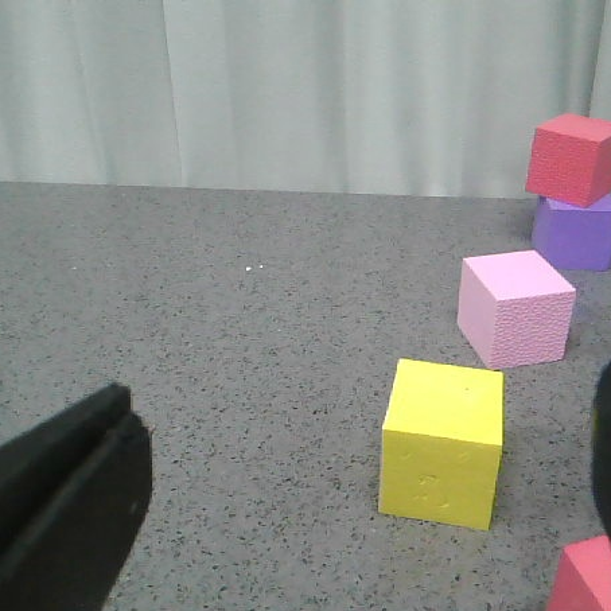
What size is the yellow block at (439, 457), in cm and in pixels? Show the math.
True size ≈ 8.2 cm
Edges: (431, 519), (452, 366)
Size in the image = sqrt((452 - 431)^2 + (519 - 366)^2) = 154 px
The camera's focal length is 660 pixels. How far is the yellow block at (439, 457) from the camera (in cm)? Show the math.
Depth = focal length * true size / size in the image = 660 * 8.2 / 154 = 35.1 cm
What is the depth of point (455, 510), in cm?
34.9
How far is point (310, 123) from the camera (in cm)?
70.8
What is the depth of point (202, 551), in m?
0.337
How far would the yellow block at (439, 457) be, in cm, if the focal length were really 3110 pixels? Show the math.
Depth = focal length * true size / size in the image = 3110 * 8.2 / 154 = 165.6 cm
